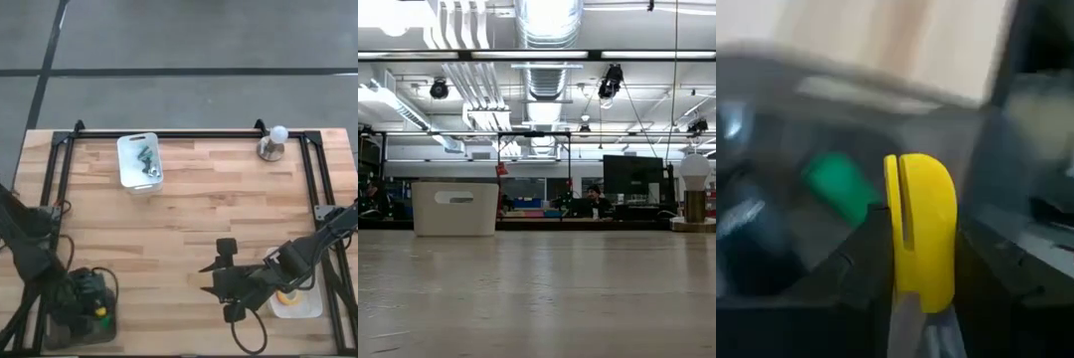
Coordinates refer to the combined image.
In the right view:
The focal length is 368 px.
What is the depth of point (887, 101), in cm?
28.2
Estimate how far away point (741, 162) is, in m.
0.207
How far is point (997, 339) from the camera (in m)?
0.066
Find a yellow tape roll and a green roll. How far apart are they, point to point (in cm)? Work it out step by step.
Yellow tape roll: pixel (919, 228), depth ≈ 9.0 cm
Green roll: pixel (840, 181), depth ≈ 22.0 cm
Difference in the image plane ≈ 3.6 cm
Depth difference = 22.0 - 9.0 = 13.0 cm
Distance = sqrt(difference in the image plane^2 + depth difference^2) = sqrt(3.6^2 + 13.0^2) = 13.5 cm
